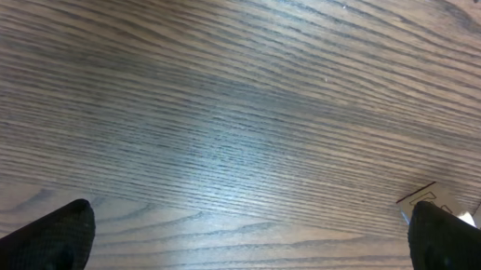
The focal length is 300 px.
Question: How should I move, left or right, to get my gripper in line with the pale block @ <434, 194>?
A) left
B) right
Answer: B

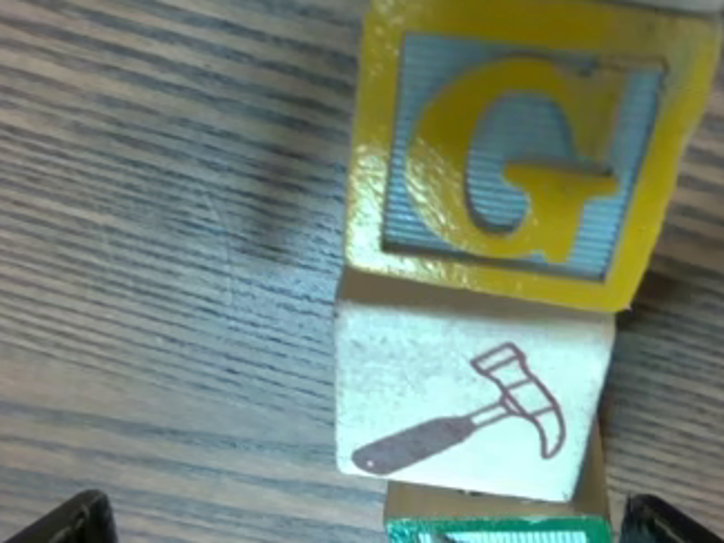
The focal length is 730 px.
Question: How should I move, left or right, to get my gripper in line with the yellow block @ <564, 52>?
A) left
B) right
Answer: B

